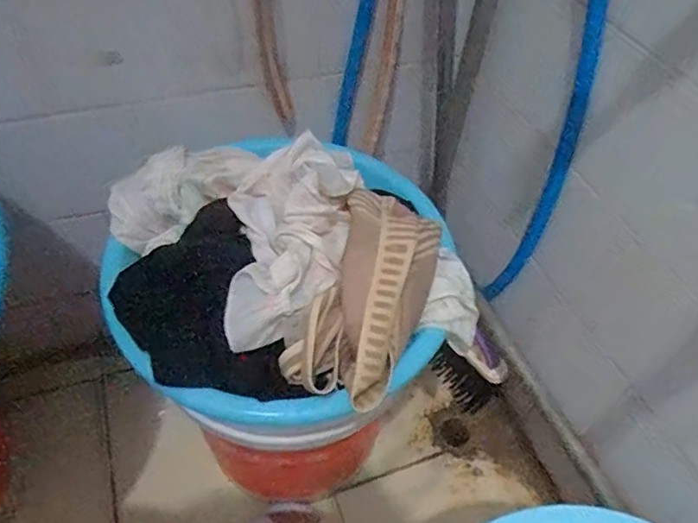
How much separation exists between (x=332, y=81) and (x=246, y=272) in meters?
0.36

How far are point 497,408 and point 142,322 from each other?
601mm

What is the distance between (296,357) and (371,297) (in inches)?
2.99

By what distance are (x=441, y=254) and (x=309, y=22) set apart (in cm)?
31.2

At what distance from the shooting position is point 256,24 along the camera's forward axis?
23.48 inches

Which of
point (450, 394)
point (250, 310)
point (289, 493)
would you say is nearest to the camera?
point (250, 310)

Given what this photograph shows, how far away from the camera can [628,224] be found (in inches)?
21.44

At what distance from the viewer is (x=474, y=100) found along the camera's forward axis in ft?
2.35

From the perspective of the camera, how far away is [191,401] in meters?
0.45

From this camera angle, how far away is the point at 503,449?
2.761ft

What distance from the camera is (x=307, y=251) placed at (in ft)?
1.46

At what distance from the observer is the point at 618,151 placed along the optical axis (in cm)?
53.5

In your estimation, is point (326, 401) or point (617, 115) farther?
point (617, 115)

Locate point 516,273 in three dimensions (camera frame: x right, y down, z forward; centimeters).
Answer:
(22.8, 1.6, 74.0)

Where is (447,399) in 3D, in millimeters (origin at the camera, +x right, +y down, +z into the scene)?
(161, 227, 895)

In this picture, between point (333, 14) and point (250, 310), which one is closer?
point (250, 310)

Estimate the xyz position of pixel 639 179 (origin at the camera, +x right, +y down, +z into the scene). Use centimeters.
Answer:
(27.8, -7.9, 51.8)

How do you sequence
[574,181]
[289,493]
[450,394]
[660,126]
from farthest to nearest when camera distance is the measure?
[450,394] → [289,493] → [574,181] → [660,126]

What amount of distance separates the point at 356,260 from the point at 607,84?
1.010ft

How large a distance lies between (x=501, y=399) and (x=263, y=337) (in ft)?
1.89

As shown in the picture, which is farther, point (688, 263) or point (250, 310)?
point (688, 263)

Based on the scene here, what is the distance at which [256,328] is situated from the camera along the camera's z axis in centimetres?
41.5

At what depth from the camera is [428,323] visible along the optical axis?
505 mm
